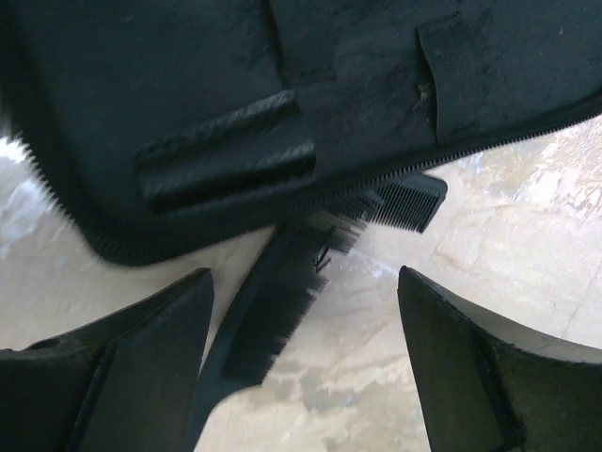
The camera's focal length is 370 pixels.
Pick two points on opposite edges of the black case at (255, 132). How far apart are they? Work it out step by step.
Physical span ≈ 18.1 cm
Opposite edges: (23, 132), (546, 132)
Apparent span = 546 - 23 = 523 px
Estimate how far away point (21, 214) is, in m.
0.122
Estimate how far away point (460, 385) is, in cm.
8.8
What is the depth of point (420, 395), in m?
0.119
